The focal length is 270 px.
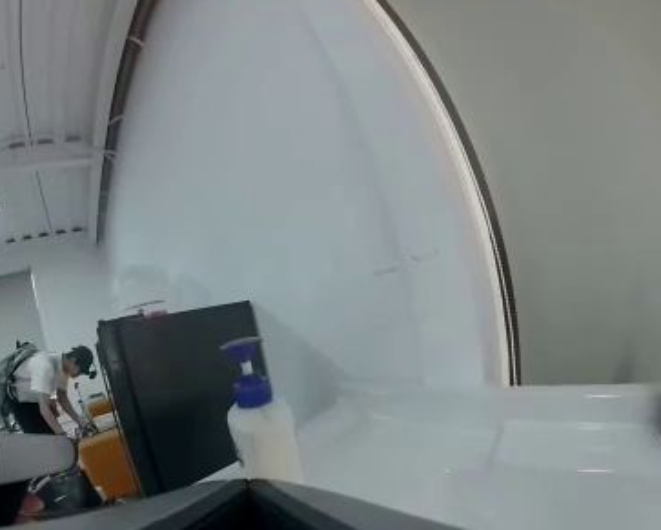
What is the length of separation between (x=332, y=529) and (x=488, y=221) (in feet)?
1.814

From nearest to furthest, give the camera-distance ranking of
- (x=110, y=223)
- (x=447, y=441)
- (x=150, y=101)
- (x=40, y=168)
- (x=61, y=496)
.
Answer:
(x=447, y=441) → (x=61, y=496) → (x=150, y=101) → (x=40, y=168) → (x=110, y=223)

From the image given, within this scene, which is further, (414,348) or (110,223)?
(110,223)

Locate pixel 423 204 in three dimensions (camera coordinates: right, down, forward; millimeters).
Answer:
(136, -89, 422)

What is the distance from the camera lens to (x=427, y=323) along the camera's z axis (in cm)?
42.2

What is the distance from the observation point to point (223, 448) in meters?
0.532

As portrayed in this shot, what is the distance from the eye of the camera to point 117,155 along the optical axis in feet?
5.804

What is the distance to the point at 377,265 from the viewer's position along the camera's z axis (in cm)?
47.5

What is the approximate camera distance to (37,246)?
2316 mm

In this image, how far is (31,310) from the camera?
2.106m

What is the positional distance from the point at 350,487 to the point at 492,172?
0.550 m

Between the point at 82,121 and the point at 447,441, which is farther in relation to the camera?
the point at 82,121

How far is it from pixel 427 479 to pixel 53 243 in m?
4.252

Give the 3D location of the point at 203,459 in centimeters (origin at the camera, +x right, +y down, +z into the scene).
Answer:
(-28.2, 45.0, 48.5)

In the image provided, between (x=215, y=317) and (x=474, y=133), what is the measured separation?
2.208 ft

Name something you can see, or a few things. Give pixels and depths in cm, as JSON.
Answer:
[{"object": "soap bottle", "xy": [259, 419], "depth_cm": 17.6}]

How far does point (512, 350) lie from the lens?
0.461m

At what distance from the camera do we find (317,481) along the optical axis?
9.79 inches
